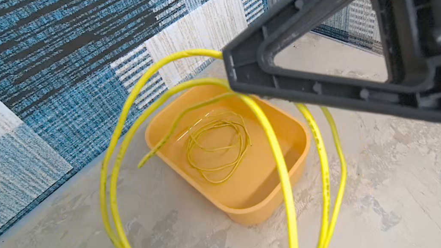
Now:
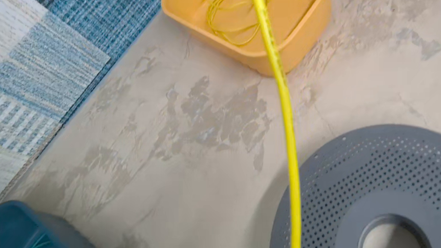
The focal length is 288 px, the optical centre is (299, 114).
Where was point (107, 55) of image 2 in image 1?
[70, 165]
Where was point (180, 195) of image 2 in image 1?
out of view
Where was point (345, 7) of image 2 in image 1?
[317, 162]
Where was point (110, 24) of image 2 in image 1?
[83, 135]
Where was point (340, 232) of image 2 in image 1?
out of view
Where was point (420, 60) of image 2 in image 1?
[380, 229]
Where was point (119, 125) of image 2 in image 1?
out of view
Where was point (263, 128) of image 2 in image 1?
out of view
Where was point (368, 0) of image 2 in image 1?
[337, 159]
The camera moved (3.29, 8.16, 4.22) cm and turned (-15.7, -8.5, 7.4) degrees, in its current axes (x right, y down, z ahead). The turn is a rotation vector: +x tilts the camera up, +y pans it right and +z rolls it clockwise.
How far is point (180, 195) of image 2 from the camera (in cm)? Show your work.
Match in image 1: out of view, so can't triangulate
Depth by eye ≈ 36.0 cm
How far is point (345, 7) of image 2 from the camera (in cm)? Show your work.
Match in image 1: (317, 162)
Lens distortion: small, but non-square pixels can throw off triangulation
Depth by eye ≈ 41.7 cm
